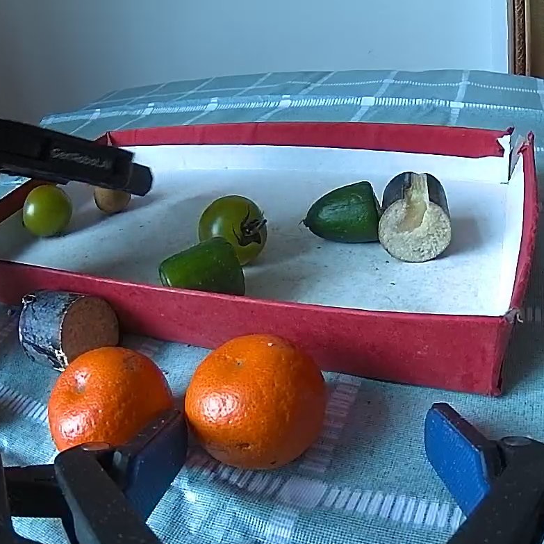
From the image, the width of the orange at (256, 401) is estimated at 4.1cm.
